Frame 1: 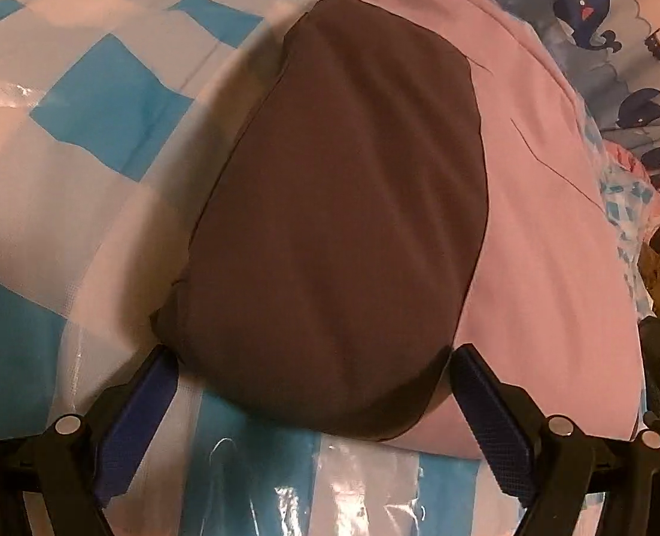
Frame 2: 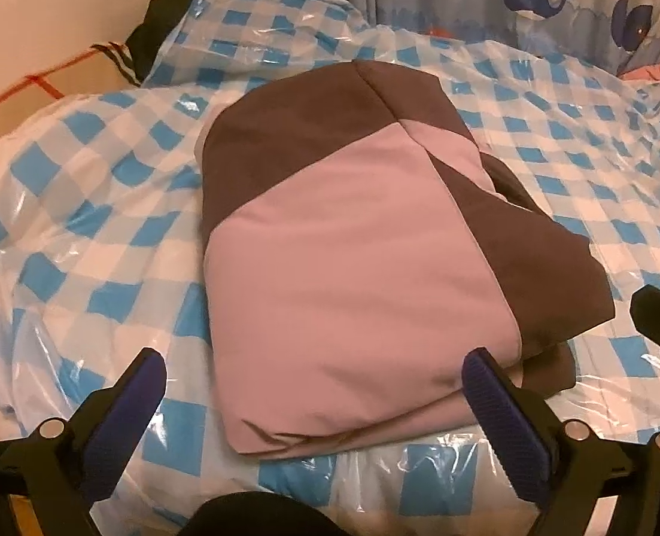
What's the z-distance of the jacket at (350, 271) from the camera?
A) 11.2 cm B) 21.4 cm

B) 21.4 cm

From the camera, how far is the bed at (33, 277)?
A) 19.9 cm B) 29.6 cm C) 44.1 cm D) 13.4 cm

B) 29.6 cm

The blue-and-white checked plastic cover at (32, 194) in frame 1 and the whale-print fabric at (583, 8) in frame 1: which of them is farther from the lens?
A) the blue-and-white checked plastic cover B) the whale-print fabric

B) the whale-print fabric

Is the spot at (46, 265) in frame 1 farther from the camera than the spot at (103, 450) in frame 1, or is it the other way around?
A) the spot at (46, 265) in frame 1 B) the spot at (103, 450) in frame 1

A) the spot at (46, 265) in frame 1

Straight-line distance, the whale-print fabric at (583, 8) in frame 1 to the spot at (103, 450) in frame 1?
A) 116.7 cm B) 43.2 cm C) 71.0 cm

A) 116.7 cm

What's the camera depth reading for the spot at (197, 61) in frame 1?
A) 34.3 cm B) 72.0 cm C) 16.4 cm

C) 16.4 cm

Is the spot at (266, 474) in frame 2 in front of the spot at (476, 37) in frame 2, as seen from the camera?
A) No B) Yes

B) Yes

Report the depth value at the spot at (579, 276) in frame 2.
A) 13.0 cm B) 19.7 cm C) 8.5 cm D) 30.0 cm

B) 19.7 cm

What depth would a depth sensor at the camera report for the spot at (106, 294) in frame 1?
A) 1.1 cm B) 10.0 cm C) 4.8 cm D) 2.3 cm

B) 10.0 cm

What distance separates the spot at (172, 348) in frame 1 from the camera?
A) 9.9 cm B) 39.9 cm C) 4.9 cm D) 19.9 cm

A) 9.9 cm

